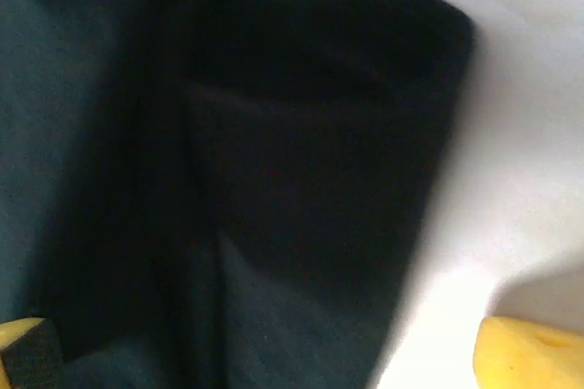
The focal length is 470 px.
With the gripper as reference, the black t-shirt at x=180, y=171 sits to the left.
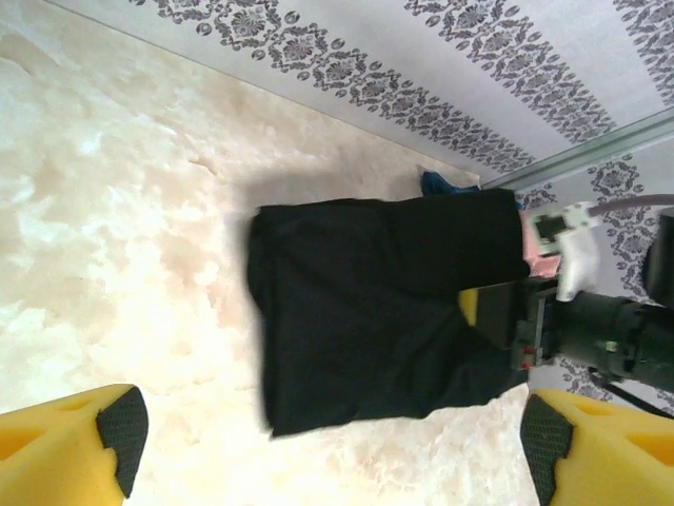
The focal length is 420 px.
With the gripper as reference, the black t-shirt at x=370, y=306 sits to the right.
